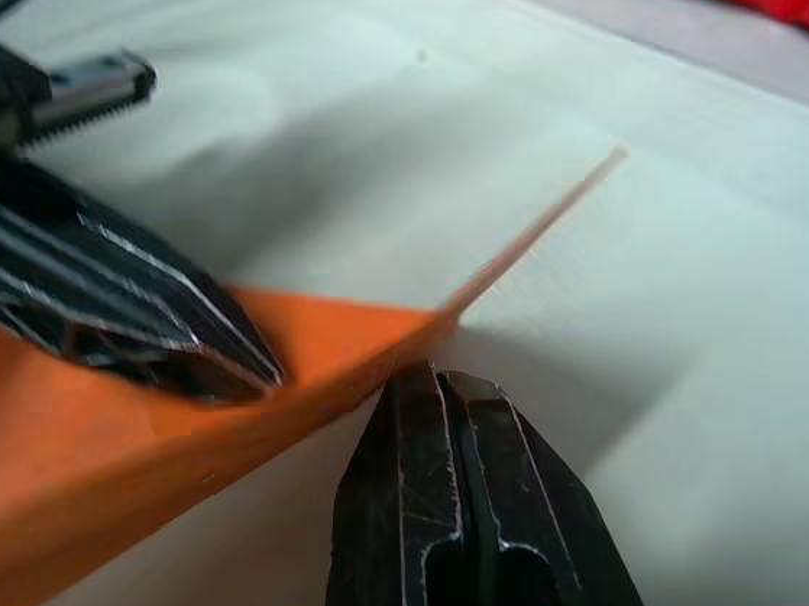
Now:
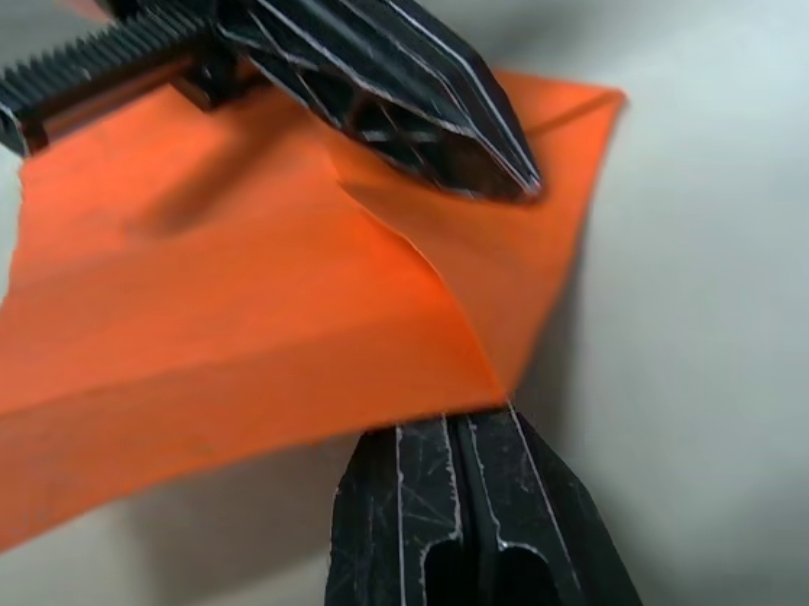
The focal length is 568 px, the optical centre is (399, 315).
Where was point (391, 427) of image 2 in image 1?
on the gripper
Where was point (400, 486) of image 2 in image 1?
on the gripper
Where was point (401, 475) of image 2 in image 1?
on the gripper
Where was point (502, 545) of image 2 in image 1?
on the gripper
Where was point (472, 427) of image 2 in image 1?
on the gripper
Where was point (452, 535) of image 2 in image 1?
on the gripper
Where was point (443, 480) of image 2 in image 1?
on the gripper
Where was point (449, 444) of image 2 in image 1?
on the gripper
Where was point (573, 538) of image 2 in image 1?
on the gripper
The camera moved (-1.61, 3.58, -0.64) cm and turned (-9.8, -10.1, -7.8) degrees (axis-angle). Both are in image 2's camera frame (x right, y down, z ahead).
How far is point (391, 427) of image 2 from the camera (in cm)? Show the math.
Match in image 1: it moves with the camera, so can't triangulate
Depth ≈ 7.1 cm
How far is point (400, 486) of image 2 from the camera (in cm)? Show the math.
Match in image 1: it moves with the camera, so can't triangulate
Depth ≈ 6.4 cm
